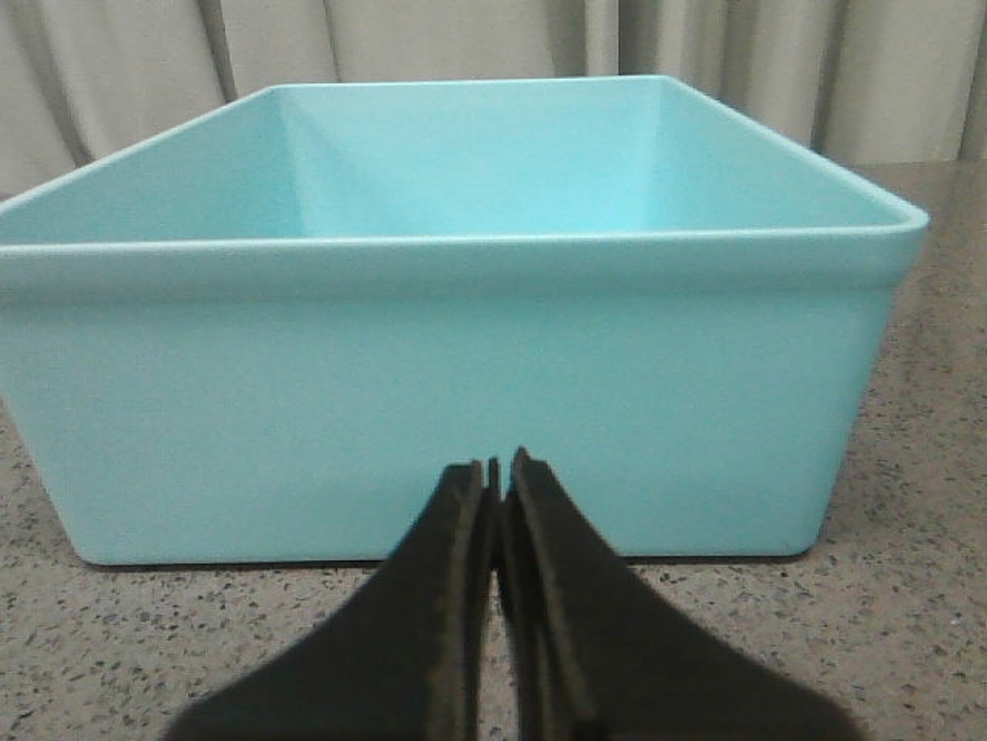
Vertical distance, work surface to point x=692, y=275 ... 9.3 centimetres.
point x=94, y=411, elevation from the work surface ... 5.9 centimetres.
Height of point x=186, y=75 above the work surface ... 9.2 centimetres.
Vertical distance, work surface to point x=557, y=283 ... 9.2 centimetres.
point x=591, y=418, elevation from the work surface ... 5.2 centimetres.
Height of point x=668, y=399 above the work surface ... 5.8 centimetres.
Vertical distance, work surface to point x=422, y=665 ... 10.4 centimetres.
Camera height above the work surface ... 15.6 centimetres.
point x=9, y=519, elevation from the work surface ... 0.0 centimetres.
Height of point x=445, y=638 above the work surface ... 10.2 centimetres.
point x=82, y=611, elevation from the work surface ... 0.0 centimetres.
